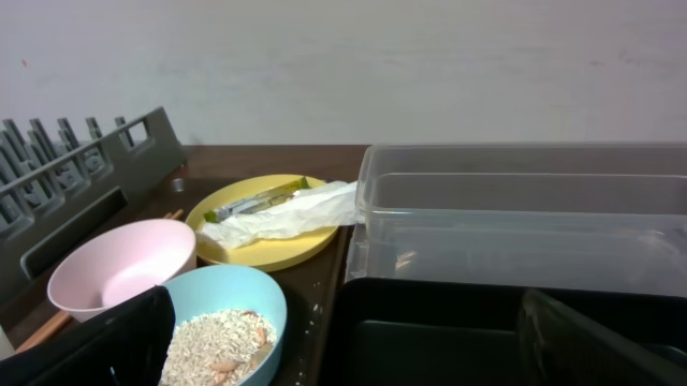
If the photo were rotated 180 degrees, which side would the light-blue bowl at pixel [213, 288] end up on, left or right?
Right.
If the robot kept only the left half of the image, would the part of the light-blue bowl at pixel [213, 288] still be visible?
Yes.
